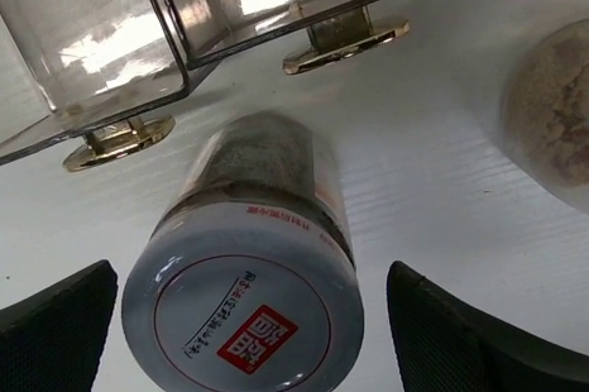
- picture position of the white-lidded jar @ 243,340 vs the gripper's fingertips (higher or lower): lower
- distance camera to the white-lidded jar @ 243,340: 12.4 cm
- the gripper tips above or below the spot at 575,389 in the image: above
